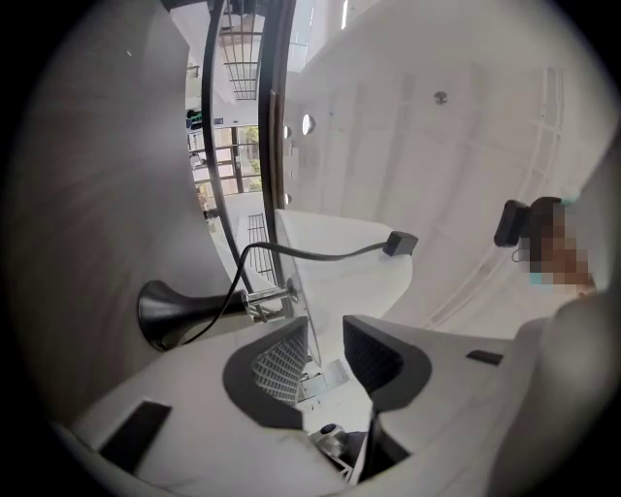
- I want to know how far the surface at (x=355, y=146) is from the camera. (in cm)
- 335.1 centimetres
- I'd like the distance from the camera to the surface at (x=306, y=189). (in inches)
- 232.6 inches
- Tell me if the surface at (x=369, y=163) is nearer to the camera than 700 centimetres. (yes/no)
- Yes
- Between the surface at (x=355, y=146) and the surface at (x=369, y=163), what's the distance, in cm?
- 67.6 centimetres
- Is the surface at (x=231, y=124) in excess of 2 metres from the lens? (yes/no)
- Yes
